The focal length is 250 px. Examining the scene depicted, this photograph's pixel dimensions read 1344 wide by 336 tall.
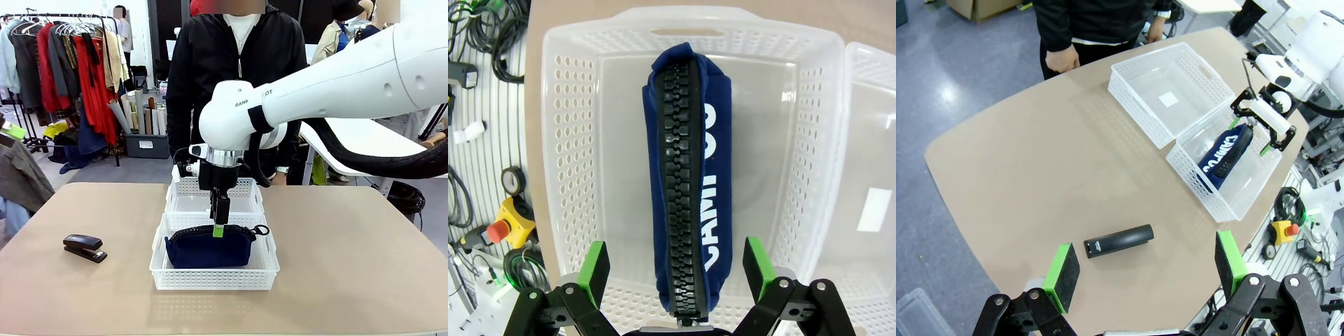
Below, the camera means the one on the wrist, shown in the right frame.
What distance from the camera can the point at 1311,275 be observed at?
2.445ft

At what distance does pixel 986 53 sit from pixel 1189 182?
1.808 metres

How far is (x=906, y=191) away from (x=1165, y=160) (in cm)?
141.9

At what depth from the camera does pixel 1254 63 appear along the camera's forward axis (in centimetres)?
41.1

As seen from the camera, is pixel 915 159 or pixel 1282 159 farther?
pixel 915 159

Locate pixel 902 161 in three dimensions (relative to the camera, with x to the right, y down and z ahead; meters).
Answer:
(-1.305, -0.062, 1.116)

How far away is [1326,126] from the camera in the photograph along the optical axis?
80.71 inches

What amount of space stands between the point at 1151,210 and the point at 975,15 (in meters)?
2.193

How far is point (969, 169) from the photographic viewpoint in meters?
0.419

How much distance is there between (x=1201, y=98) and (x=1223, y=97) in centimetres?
6.6

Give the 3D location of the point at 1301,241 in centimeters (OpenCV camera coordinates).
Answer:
(68.2, 26.4, 76.0)

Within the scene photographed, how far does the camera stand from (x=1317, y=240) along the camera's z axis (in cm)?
79.9

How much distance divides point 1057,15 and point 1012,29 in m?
1.628

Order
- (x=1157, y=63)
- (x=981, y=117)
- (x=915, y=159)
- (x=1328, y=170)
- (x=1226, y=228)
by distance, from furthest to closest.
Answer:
(x=1328, y=170) > (x=915, y=159) > (x=1157, y=63) > (x=1226, y=228) > (x=981, y=117)

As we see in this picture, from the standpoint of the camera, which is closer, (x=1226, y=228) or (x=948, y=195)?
(x=948, y=195)

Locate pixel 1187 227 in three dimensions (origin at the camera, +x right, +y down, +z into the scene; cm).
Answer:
(14.1, 11.8, 51.4)

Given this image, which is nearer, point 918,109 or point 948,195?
point 948,195

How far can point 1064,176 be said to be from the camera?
475 millimetres

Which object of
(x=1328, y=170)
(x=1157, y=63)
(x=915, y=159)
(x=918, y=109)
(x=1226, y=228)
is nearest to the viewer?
(x=1226, y=228)

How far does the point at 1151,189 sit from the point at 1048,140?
0.767ft

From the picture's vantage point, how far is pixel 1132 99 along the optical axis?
52.9 centimetres

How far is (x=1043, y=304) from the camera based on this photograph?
0.288 ft

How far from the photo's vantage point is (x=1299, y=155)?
7.056 ft
